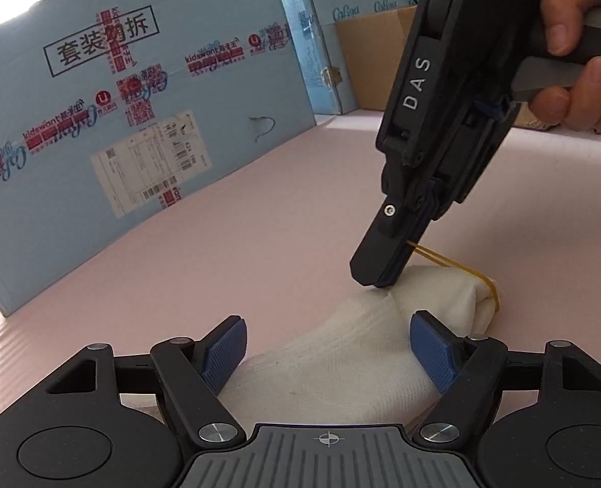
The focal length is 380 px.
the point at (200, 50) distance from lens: 15 in
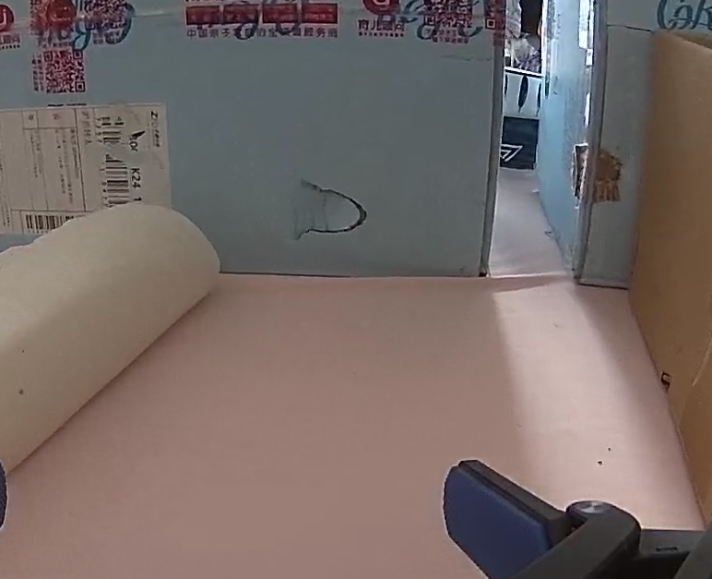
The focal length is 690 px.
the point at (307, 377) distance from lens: 11 in
